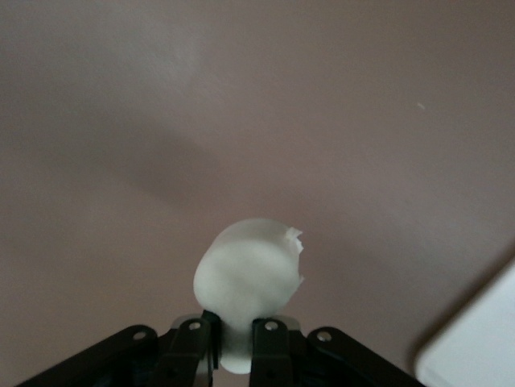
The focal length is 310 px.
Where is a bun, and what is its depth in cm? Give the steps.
Location: (249, 278)
Edges: (199, 263), (279, 310)
Size in pixels = √((279 - 199)² + (310 - 263)²) = 93 px
Physical size ≈ 3.9 cm
Distance from the camera = focal length × physical size / size in pixels = 310 × 3.9 / 93 = 13.0 cm
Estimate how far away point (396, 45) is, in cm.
27.2
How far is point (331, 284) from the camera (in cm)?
31.2
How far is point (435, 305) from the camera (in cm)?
31.0
